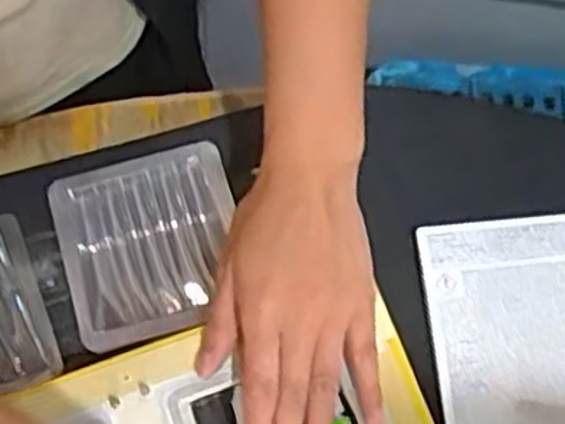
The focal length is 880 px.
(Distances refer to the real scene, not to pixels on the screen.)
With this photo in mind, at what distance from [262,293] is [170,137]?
138 mm

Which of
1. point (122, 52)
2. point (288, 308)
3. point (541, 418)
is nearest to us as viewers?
point (288, 308)

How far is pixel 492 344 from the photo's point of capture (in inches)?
20.37

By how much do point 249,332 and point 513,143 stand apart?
21.3 centimetres

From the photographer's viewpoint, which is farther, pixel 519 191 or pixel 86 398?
pixel 519 191

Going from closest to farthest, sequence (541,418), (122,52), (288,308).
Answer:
1. (288,308)
2. (541,418)
3. (122,52)

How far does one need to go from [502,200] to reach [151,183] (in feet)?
0.691

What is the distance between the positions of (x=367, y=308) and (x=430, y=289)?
6.9 cm

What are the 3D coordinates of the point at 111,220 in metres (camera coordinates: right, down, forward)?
(-0.101, 0.005, 0.513)

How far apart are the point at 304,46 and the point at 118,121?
16.3cm

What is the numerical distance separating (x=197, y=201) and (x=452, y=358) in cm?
17.3

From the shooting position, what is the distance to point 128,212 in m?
0.516

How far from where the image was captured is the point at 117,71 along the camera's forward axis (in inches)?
23.22

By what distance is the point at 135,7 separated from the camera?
20.62 inches

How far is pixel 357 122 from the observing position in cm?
46.6

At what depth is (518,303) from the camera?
52.3cm

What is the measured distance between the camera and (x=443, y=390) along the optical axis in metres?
0.509

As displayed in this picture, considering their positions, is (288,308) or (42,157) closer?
(288,308)

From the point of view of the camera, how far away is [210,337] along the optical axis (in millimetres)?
464

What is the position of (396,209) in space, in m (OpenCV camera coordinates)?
(0.068, -0.002, 0.531)

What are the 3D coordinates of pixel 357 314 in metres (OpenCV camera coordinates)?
(0.039, 0.054, 0.465)

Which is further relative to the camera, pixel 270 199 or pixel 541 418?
pixel 541 418

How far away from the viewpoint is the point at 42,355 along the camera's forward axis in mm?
496
